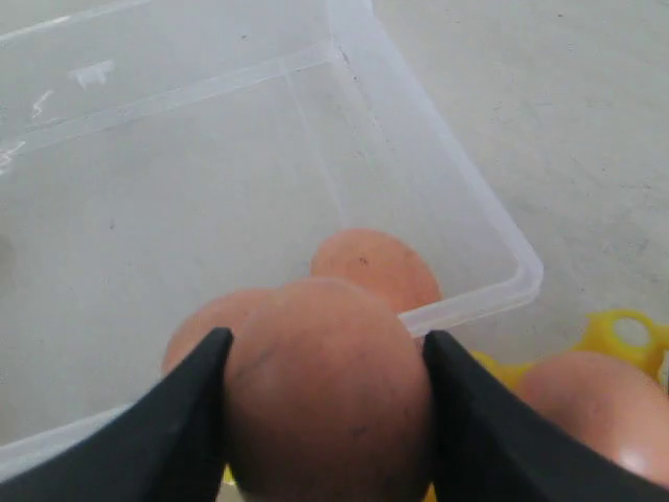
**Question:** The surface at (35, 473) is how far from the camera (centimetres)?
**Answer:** Roughly 6.5 cm

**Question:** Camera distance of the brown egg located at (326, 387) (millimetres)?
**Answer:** Roughly 85 mm

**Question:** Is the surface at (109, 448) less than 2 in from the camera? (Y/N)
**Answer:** N

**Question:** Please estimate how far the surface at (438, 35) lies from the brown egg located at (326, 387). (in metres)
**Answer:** Roughly 0.315 m

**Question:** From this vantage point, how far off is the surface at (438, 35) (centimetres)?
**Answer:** Roughly 34.8 cm

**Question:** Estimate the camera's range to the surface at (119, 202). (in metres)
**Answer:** Roughly 0.287 m

